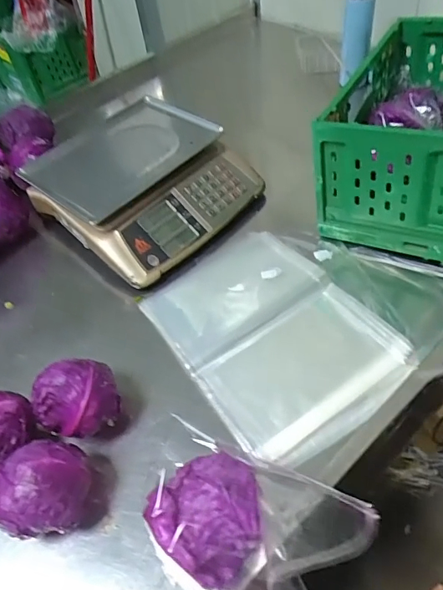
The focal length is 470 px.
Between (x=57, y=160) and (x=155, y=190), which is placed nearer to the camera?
(x=155, y=190)

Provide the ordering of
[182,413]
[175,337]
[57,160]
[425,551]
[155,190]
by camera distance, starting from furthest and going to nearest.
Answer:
[425,551], [57,160], [155,190], [175,337], [182,413]

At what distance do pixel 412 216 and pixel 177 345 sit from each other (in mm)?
408

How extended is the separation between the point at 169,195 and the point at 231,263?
0.545ft

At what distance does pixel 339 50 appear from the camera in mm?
1266

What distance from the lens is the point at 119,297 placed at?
0.814 metres

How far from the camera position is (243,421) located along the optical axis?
0.622 metres

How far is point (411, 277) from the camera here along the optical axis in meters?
0.772

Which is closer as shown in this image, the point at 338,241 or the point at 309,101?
the point at 338,241

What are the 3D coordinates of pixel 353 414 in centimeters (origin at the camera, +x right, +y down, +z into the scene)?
(17.2, 15.5, 60.5)

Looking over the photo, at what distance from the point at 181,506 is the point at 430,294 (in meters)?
0.541

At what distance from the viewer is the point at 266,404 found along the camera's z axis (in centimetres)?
64.0

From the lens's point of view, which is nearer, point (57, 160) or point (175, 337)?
point (175, 337)

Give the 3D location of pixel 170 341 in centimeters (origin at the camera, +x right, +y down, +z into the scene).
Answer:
(-7.9, 7.2, 72.1)

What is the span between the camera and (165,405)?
0.652m

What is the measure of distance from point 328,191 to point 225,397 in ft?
1.228

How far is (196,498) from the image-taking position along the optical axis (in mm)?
460

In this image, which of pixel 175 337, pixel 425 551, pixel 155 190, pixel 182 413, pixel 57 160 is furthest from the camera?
pixel 425 551

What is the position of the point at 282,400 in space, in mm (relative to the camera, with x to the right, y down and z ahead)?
(85, 145, 643)

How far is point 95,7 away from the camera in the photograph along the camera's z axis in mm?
1611

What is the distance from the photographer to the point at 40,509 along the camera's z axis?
0.501 m

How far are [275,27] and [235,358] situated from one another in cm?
106.3

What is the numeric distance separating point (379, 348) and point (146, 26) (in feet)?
4.393
